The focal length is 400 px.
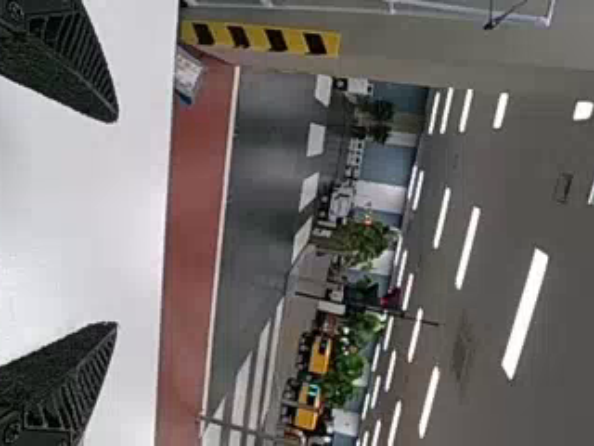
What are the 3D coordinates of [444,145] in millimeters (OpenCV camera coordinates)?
(3382, -1776, 9395)

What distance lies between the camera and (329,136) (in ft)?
29.006

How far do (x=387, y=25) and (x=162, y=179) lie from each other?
5.393ft

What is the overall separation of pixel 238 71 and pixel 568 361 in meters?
3.209

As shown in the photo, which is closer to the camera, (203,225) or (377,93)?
(203,225)

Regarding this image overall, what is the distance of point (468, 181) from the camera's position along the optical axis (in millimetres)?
6733

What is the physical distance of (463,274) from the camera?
6008mm

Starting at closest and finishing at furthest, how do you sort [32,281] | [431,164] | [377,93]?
[32,281], [431,164], [377,93]

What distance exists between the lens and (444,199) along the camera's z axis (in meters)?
8.277

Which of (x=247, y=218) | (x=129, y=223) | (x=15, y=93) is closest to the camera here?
(x=15, y=93)

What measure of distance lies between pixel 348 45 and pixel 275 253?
3841mm

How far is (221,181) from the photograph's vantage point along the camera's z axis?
309.9cm

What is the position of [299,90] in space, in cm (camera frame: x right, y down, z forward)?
(3.1, -170.7, 516.2)

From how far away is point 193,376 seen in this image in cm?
327.5

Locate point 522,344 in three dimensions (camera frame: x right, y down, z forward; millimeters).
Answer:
(2051, 1109, 3748)

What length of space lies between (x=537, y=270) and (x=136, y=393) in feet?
13.017

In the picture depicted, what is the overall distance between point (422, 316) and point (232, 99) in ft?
22.423

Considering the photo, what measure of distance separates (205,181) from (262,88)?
128.0 centimetres

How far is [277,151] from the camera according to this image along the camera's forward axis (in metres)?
4.583

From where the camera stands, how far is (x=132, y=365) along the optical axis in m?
0.460

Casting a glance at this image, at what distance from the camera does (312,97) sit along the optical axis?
612.0 centimetres

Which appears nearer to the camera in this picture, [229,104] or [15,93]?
[15,93]

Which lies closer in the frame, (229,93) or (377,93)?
(229,93)
